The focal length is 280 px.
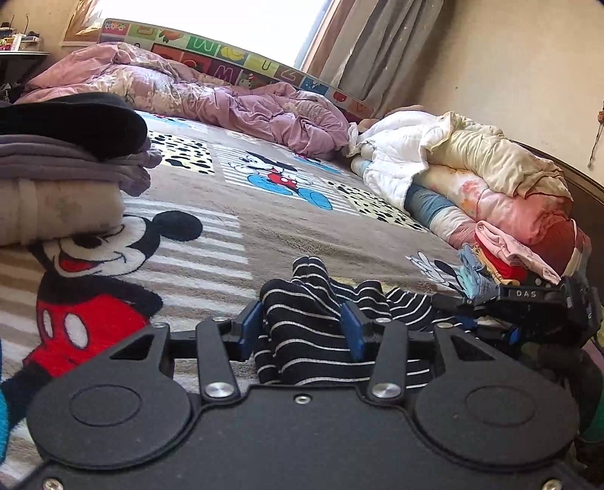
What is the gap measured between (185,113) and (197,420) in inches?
46.36

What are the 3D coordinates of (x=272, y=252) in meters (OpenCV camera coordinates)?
(-0.034, 0.010, 0.303)

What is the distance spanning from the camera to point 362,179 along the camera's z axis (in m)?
1.191

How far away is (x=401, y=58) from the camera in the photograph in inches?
59.07

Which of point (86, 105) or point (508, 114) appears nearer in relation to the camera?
point (86, 105)

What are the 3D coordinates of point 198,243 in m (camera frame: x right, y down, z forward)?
(-0.102, 0.001, 0.260)

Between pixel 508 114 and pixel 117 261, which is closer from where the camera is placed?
pixel 117 261

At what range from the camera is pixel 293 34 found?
1.363 metres

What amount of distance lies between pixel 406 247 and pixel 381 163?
24.17 inches

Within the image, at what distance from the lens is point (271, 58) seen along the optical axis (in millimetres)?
1392

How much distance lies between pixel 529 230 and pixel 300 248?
0.620 m

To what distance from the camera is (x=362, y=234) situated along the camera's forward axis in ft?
1.640

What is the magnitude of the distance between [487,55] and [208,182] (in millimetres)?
1876

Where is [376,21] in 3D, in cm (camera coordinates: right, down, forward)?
(45.1, -138.0, 130.6)

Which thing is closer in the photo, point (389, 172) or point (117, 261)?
point (117, 261)

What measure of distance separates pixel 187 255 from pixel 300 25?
1.735m

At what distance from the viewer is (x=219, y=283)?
22.3cm

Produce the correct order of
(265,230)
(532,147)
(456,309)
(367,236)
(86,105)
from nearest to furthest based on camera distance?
1. (86,105)
2. (456,309)
3. (265,230)
4. (367,236)
5. (532,147)

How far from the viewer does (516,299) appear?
19.8cm

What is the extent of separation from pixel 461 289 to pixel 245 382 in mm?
460

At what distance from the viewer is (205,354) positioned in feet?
0.249

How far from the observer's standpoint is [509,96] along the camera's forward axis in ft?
3.626

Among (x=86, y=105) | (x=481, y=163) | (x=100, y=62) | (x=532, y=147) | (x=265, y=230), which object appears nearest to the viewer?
(x=86, y=105)
